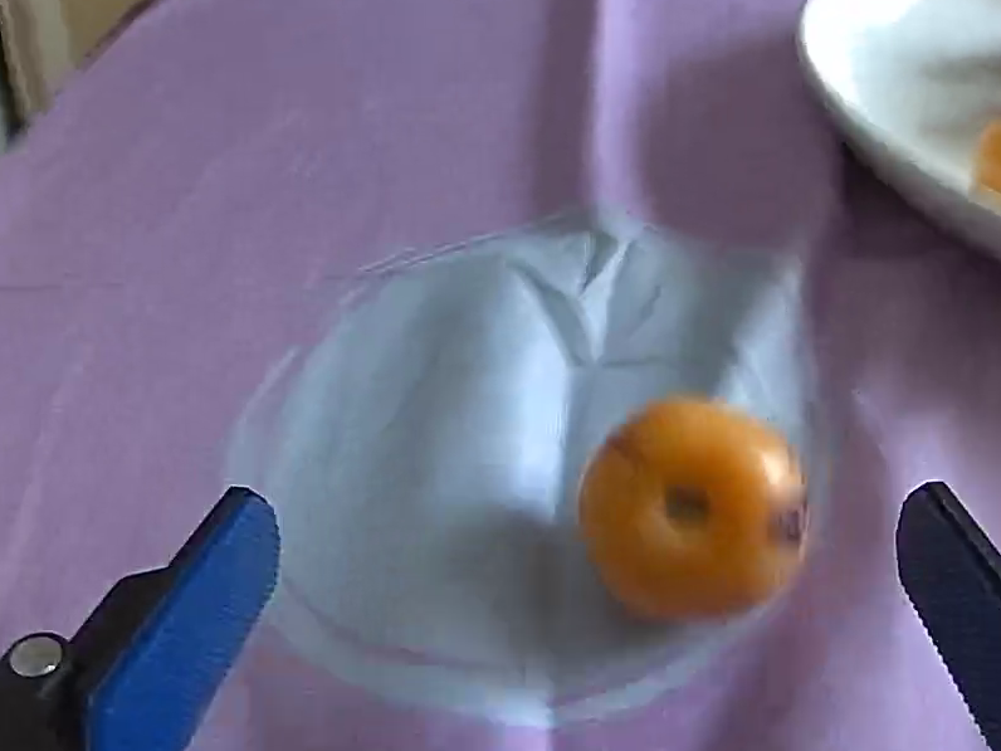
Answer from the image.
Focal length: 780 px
A grasp on the orange-yellow fruit located at (694, 510) requires a jaw opening of about 4.3cm.
The orange-yellow fruit located at (694, 510) sits 13.3cm from the camera.
The z-distance from the camera to the bowl is 30.5cm.
